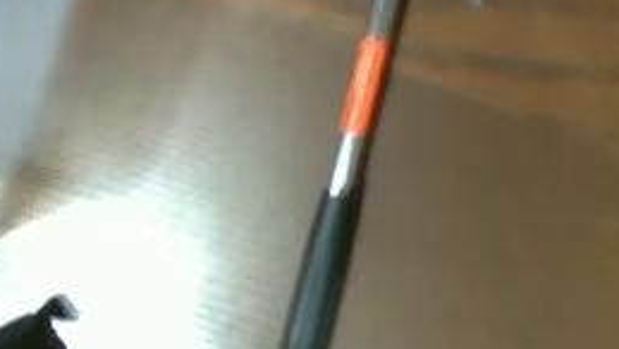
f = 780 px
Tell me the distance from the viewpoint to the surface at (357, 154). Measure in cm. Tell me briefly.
The estimated depth of the surface at (357, 154) from the camera is 29.4 centimetres.

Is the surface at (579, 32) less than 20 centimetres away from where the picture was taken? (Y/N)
N

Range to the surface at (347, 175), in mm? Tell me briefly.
Relative to the camera, the surface at (347, 175) sits at a depth of 296 millimetres.

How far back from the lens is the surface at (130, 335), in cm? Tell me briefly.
From the lens, the surface at (130, 335) is about 33.5 centimetres away.

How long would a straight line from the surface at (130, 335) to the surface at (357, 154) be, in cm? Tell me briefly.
The distance separating the surface at (130, 335) and the surface at (357, 154) is roughly 12.1 centimetres.

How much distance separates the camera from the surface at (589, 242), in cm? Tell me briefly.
From where the picture was taken, the surface at (589, 242) is about 29.8 centimetres away.

